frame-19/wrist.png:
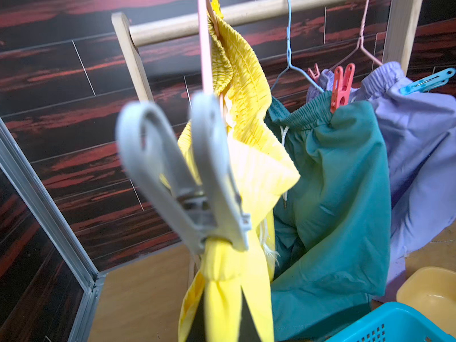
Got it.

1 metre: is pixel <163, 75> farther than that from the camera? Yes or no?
no
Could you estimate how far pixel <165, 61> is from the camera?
0.481 metres
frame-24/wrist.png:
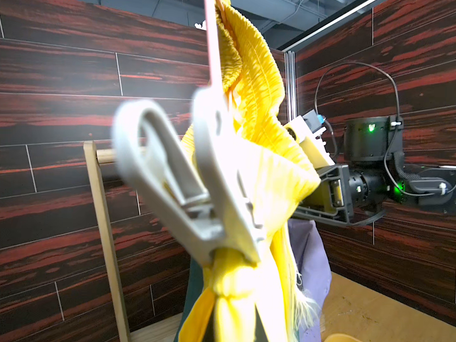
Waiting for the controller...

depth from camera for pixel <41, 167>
0.527 metres
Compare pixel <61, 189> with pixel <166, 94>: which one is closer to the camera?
pixel <61, 189>
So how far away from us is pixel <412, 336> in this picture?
0.571 metres
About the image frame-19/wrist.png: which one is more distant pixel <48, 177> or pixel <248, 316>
pixel <48, 177>
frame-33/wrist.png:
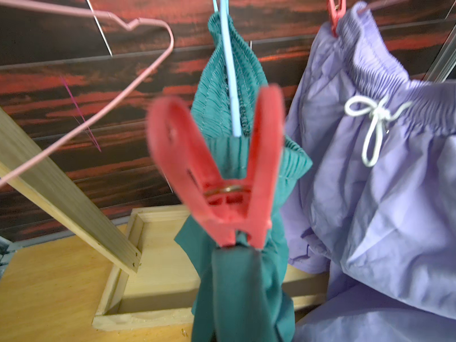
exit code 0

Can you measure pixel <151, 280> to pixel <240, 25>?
0.501 metres
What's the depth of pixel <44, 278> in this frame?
0.467 metres
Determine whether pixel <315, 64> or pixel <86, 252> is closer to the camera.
pixel <315, 64>
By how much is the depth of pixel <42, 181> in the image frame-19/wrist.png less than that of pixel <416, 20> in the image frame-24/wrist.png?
0.130 metres
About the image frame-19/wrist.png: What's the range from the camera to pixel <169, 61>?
0.484 metres
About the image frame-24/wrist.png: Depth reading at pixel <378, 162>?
0.293 metres
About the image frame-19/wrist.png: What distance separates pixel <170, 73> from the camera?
0.494 metres
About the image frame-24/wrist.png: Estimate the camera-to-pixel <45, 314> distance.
0.540 metres
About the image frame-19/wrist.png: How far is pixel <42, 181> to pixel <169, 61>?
0.449 metres
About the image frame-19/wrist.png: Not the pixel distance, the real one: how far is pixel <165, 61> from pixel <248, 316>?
0.543 metres
